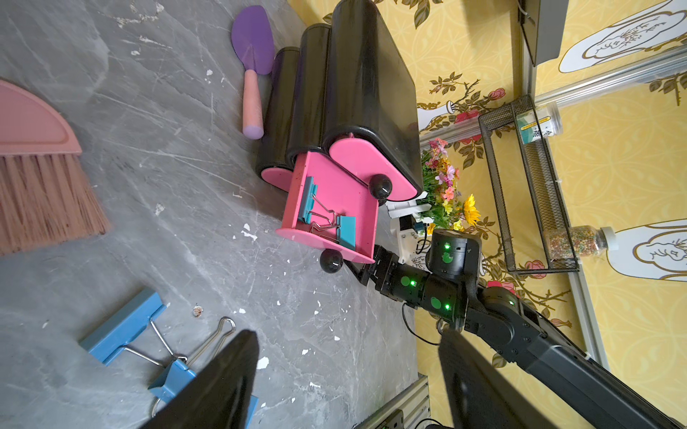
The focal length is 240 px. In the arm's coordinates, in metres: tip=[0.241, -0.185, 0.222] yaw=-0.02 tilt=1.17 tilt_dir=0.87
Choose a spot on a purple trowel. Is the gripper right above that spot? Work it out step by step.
Purple trowel: at (252, 45)
Going straight down, the gripper lands at: (146, 318)
Gap right in the picture ≈ 0.051 m
Gap up in the picture ≈ 0.347 m
Picture right, in the arm's axes = (cos(yaw), sin(yaw)) = (cos(-0.02), sin(-0.02)) = (1.000, -0.020)
Picture up, in the arm's axes = (-sin(yaw), cos(yaw)) = (0.020, 1.000)
Move = gap right × picture right + gap up × picture up = 0.051 × (1.000, -0.020) + 0.347 × (0.020, 1.000) = (0.058, 0.346) m
New position = tip + move = (0.241, -0.185) + (0.058, 0.346) = (0.299, 0.161) m
Distance to move = √(0.058² + 0.346²) = 0.351 m
Lined up (within 0.02 m)? 0.351 ≥ 0.02, so no
